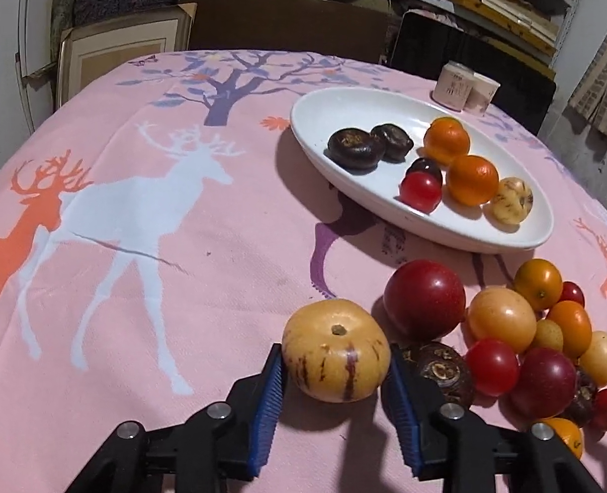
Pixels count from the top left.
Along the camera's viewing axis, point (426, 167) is 22 centimetres out.
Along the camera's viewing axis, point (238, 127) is 28 centimetres out.
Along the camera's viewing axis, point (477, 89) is 48 centimetres out.
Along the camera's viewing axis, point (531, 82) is 114 centimetres out.
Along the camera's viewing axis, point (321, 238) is 19 centimetres out.
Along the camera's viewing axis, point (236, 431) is 7 centimetres out.
